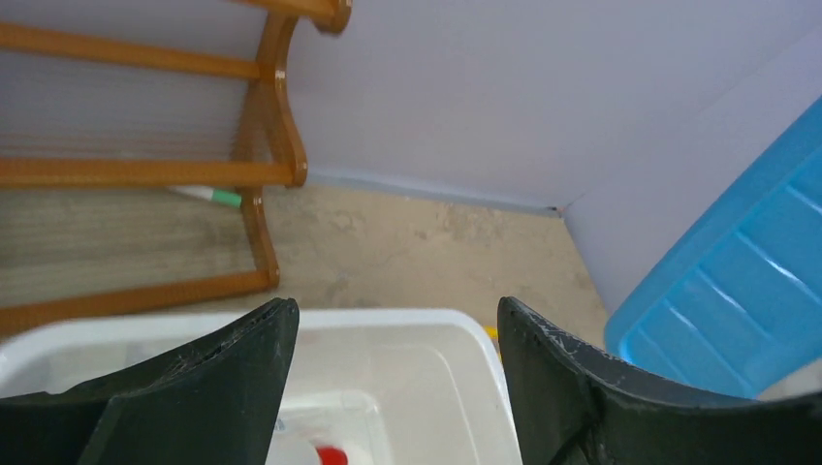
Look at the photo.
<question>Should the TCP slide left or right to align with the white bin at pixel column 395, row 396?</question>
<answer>Left.</answer>
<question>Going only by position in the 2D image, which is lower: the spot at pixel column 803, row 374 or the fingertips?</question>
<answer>The spot at pixel column 803, row 374.</answer>
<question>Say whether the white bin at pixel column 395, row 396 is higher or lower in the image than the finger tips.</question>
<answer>Lower.</answer>
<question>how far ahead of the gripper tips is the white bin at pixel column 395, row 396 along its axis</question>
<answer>8.8 centimetres.</answer>
